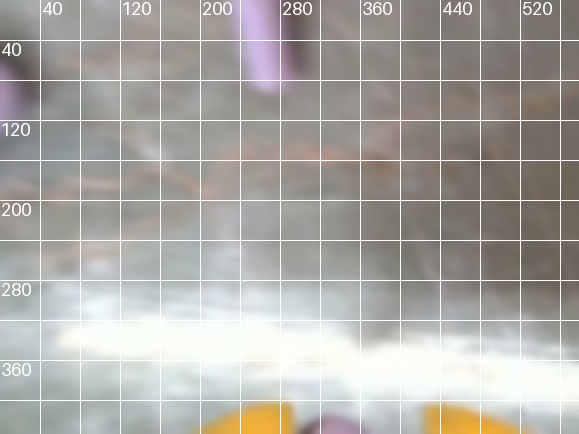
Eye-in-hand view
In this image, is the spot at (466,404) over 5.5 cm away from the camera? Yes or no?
Yes
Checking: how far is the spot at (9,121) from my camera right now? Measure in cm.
13.2 cm
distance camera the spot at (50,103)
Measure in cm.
13.3 cm
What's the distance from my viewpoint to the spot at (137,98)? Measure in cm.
12.8 cm
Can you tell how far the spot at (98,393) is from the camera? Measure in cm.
14.7 cm
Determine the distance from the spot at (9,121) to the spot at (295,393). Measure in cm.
6.3 cm
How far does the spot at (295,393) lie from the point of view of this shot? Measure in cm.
13.6 cm
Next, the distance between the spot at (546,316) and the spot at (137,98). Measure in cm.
7.1 cm
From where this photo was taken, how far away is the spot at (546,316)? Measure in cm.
12.0 cm
